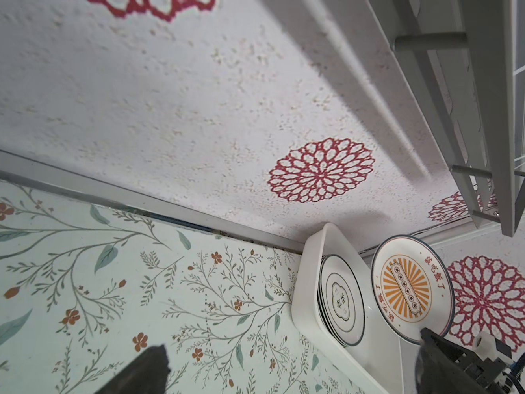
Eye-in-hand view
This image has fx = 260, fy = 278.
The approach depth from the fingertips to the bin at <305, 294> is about 11.8 inches.
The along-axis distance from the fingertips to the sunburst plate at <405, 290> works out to 12.0 inches.
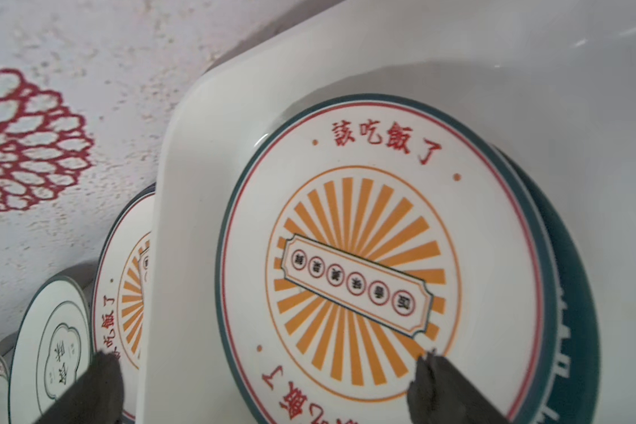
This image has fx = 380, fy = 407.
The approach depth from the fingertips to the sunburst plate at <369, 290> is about 3.3 inches.
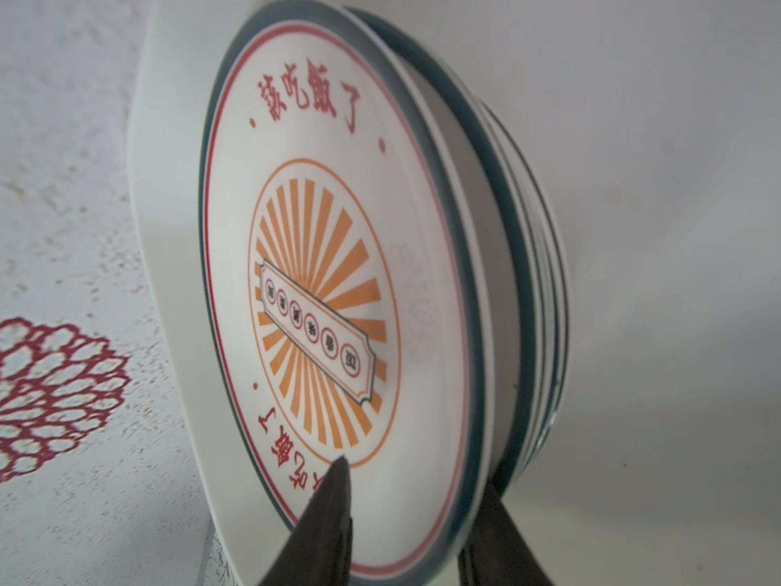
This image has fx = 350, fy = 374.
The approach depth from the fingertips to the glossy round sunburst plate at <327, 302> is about 1.8 inches.
